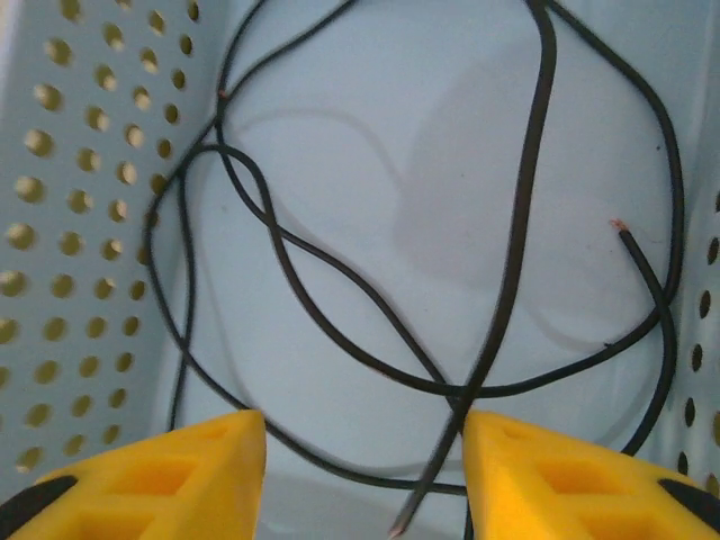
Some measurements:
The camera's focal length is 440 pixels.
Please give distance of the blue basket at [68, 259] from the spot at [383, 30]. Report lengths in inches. 5.7 in or so.
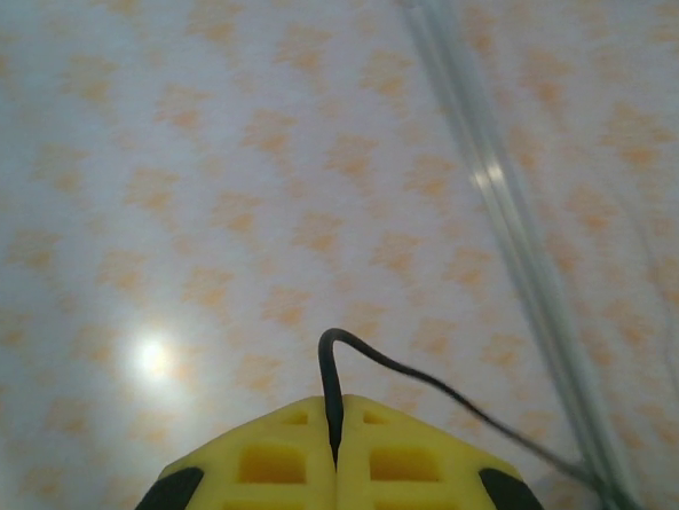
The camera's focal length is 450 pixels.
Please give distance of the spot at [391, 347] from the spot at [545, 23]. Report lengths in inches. 14.8 in or so.
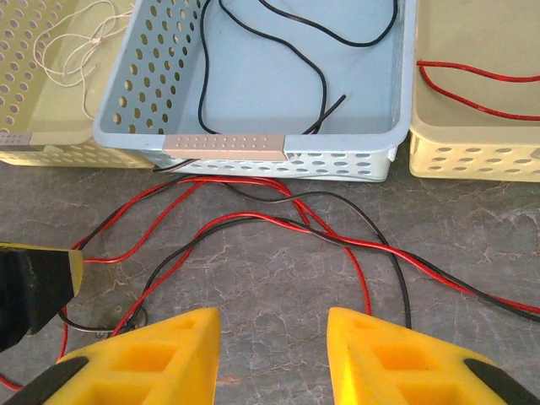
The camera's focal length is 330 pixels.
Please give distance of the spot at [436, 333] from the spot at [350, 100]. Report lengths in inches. 7.2 in or so.
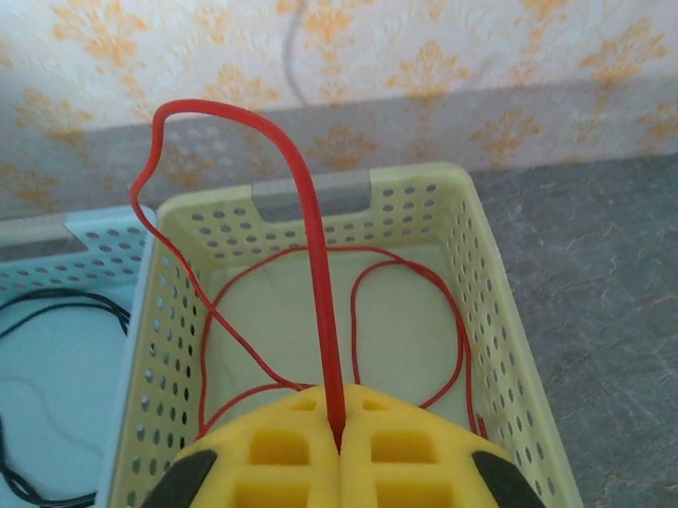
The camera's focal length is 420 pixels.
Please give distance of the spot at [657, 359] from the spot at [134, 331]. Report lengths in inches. 13.3 in or so.
